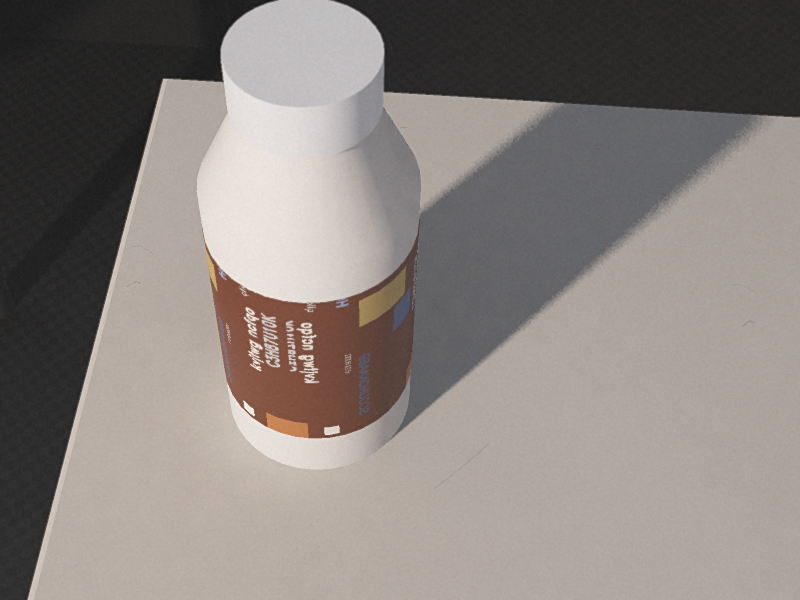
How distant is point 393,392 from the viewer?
0.295m

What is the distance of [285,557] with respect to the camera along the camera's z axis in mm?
291

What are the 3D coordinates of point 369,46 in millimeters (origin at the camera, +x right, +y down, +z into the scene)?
(-6, -47, 229)

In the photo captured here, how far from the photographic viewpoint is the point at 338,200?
0.236 metres

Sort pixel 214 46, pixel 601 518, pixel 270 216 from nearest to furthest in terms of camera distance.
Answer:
pixel 270 216
pixel 601 518
pixel 214 46

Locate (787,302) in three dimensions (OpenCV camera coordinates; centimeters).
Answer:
(10.7, 0.1, 34.0)

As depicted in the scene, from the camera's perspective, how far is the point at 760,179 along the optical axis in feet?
1.208

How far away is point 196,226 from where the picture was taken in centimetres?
35.2

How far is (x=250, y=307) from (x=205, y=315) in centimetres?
7.9

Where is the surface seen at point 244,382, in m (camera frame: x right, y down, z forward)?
(-0.036, 0.019, 0.286)

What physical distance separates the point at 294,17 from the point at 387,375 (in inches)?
3.52

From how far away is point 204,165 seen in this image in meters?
0.252

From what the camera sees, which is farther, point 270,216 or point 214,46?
point 214,46

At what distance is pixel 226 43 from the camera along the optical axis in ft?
0.749

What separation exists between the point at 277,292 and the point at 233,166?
1.09 inches

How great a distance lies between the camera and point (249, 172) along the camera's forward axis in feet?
0.773

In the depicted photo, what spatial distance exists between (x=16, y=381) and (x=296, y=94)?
2.971ft

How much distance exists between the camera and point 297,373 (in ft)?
0.891

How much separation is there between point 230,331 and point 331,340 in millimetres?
25

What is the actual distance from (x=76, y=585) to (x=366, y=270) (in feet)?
0.347

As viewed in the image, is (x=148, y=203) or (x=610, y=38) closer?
(x=148, y=203)

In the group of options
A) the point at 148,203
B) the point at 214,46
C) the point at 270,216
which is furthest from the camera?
the point at 214,46

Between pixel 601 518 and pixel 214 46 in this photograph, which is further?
pixel 214 46
